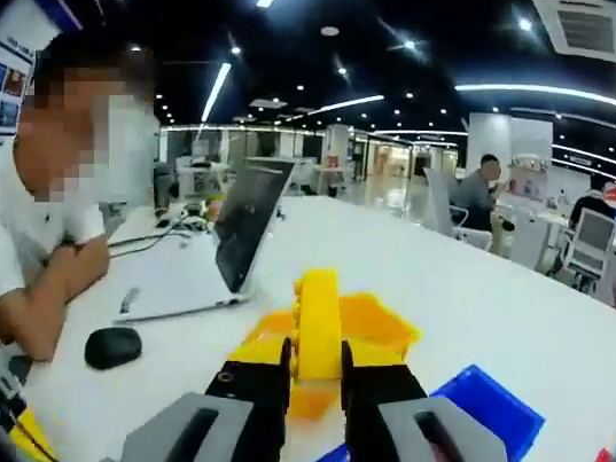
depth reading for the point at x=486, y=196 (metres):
2.0
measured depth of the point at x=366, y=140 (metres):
4.7
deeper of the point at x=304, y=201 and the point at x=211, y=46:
point at x=211, y=46
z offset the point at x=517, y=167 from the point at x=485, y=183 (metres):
0.4
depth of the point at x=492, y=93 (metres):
2.7
